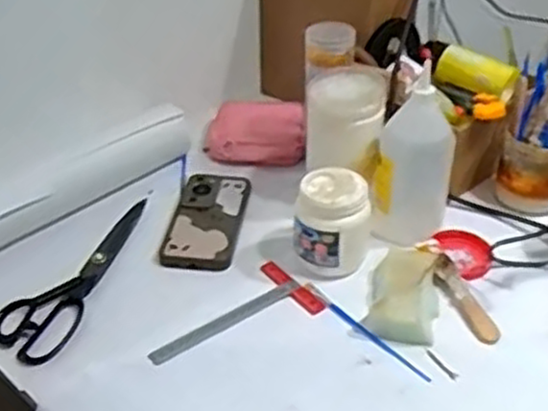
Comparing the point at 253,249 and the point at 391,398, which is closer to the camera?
the point at 391,398

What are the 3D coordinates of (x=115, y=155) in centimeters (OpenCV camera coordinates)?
(-19.0, -6.0, 90.5)

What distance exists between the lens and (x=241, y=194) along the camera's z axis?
898mm

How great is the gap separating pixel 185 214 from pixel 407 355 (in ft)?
0.993

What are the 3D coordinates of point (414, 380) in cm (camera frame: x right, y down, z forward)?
(12.3, 15.4, 66.9)

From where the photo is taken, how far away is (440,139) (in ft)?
2.521

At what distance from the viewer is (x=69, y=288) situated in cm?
75.9

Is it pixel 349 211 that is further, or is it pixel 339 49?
pixel 339 49

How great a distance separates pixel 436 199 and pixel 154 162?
356 mm

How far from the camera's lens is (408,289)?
2.440 feet

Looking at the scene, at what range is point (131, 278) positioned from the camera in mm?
791

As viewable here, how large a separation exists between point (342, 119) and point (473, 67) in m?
0.243

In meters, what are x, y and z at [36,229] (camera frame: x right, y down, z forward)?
(-0.268, 0.027, 0.853)

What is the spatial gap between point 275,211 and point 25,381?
0.339 m

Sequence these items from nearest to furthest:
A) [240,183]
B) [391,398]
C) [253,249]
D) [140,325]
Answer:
[391,398], [140,325], [253,249], [240,183]

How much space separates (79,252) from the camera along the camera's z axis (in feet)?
2.971

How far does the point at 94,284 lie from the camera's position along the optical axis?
781mm

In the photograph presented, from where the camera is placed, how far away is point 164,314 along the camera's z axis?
0.742m

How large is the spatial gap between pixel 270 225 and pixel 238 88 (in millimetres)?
291

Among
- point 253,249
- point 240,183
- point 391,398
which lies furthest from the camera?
point 240,183

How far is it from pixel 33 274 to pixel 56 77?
0.753 feet

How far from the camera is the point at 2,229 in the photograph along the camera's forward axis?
32.04 inches

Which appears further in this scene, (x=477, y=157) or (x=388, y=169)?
(x=477, y=157)
